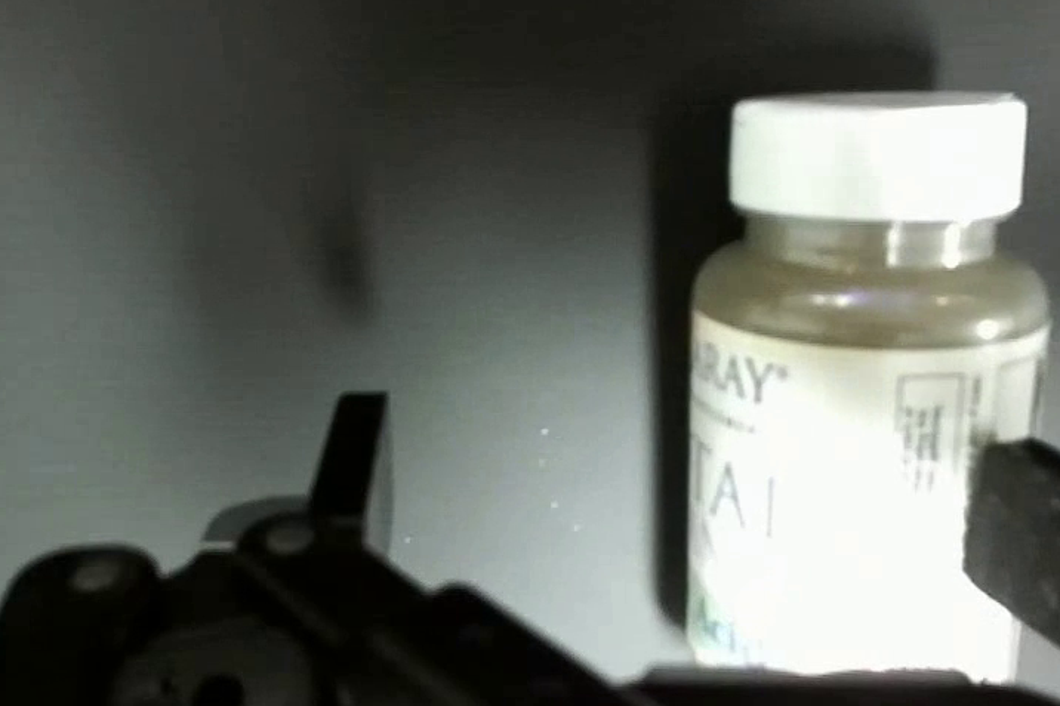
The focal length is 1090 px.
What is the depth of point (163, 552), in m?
0.206
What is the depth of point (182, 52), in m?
0.183
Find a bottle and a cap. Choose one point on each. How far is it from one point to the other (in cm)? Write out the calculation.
Bottle: pixel (871, 323), depth ~ 15.1 cm
Cap: pixel (844, 156), depth ~ 15.2 cm
Gap in the image plane ~ 2.4 cm
Depth gap = 15.2 - 15.1 = 0.1 cm
Distance = sqrt(gap in the image plane**2 + depth gap**2) = sqrt(2.4**2 + 0.1**2) = 2.4 cm
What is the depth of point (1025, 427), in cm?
15.5
